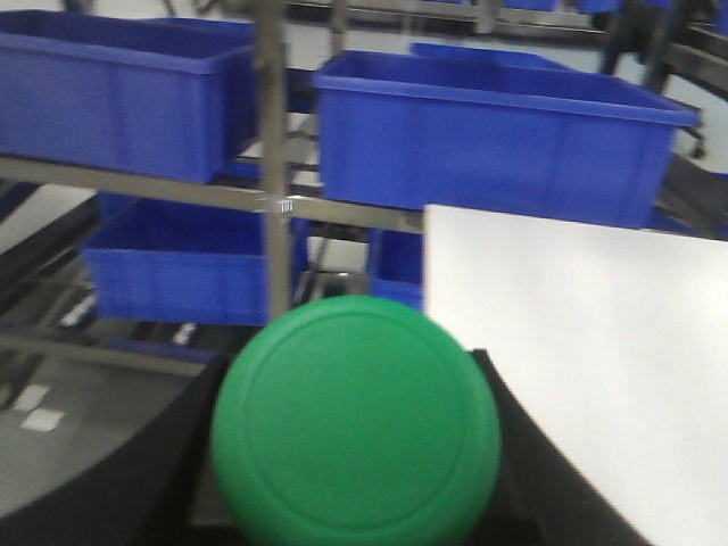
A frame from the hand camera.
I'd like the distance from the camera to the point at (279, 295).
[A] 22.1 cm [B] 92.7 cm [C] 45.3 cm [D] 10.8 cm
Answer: [B] 92.7 cm
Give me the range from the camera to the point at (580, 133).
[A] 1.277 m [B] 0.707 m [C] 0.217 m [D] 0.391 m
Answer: [B] 0.707 m
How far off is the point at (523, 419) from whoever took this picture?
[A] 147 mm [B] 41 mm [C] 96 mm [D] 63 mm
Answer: [C] 96 mm
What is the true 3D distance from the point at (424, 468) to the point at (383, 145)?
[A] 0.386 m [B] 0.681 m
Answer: [B] 0.681 m
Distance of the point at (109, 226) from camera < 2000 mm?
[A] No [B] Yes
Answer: [B] Yes
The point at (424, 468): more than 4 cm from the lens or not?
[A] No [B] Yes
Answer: [B] Yes
